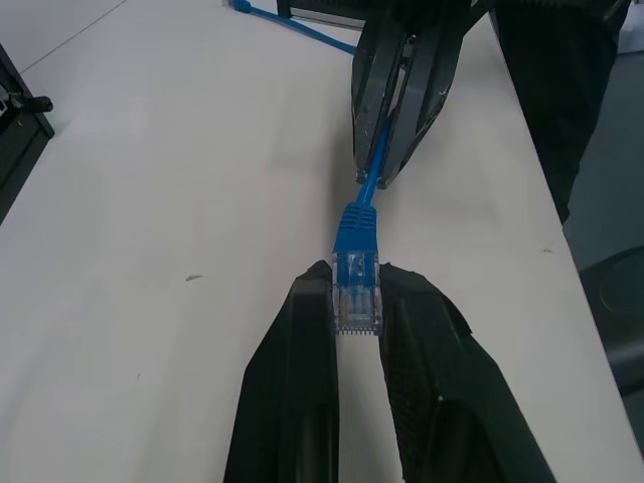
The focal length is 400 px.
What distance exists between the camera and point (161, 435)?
0.134 metres

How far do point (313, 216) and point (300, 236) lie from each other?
15 millimetres

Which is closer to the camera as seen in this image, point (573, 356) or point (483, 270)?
point (573, 356)

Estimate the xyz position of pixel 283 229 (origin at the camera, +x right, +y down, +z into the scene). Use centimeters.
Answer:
(-1.9, -0.7, 19.5)

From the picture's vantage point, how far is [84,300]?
171mm

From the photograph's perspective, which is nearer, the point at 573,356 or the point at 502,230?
the point at 573,356

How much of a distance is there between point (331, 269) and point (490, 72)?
10.53 inches

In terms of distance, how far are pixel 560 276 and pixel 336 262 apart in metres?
0.128

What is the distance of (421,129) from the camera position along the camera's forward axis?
0.115 m

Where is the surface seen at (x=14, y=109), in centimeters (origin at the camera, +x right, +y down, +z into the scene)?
(-18.1, -8.0, 23.1)

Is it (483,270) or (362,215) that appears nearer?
(362,215)

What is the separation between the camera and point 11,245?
0.197 meters

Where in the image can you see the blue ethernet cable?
[356, 232]

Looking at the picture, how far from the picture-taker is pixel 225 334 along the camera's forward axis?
0.520 feet

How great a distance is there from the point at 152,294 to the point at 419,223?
0.419 ft

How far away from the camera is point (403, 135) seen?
11.5 centimetres

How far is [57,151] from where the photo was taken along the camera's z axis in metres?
0.251

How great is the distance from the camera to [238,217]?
0.660 ft
